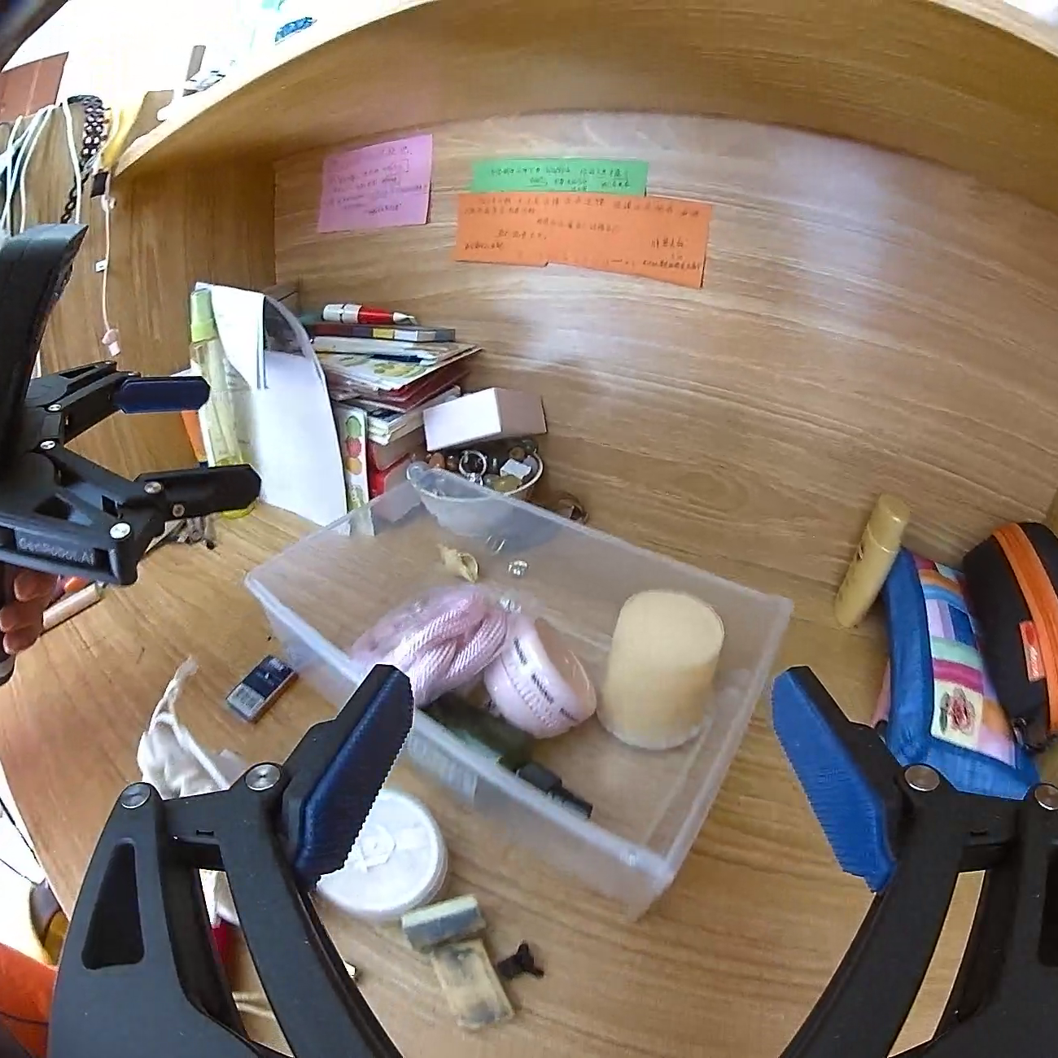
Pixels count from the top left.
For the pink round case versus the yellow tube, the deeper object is the yellow tube.
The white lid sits 16.9 centimetres from the camera.
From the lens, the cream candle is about 22.5 centimetres away.
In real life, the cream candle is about 8.5 centimetres long.
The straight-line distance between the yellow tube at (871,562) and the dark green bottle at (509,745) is 26.9 centimetres.
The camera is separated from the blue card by 24.9 centimetres.
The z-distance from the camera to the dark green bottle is 21.4 centimetres.
